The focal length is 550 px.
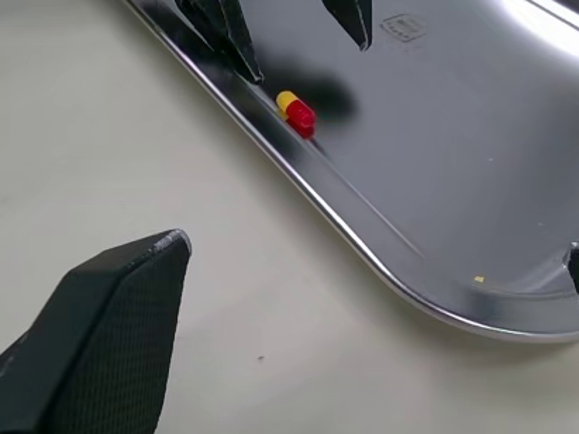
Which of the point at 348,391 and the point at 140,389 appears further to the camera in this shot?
the point at 348,391

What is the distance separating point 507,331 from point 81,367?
0.10 m

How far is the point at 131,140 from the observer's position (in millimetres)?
220

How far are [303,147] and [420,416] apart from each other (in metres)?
0.09

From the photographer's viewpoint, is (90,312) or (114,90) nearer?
(90,312)

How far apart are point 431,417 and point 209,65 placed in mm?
141

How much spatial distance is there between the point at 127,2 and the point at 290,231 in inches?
4.93

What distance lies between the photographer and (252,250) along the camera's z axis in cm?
18.2

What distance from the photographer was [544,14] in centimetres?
27.1

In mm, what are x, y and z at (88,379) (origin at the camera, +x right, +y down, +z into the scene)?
(-23, 19, 65)

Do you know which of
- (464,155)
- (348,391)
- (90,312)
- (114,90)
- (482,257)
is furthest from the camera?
(114,90)

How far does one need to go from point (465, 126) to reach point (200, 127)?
0.11 m

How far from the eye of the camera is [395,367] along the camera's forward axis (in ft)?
0.50

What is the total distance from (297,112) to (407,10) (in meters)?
0.11

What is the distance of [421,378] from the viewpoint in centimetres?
14.9

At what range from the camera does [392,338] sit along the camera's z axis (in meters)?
0.16

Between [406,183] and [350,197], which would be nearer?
[350,197]

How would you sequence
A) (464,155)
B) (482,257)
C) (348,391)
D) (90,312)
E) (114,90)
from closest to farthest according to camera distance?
1. (90,312)
2. (348,391)
3. (482,257)
4. (464,155)
5. (114,90)

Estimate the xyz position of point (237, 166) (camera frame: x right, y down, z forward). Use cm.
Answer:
(-1.9, -1.9, 20.8)

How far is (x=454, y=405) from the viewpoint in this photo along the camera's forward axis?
0.14 metres

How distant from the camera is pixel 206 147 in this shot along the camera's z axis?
217 mm

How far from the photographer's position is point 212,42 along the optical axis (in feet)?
0.70

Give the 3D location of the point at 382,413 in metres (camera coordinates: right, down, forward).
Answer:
(0.024, 0.052, 0.143)
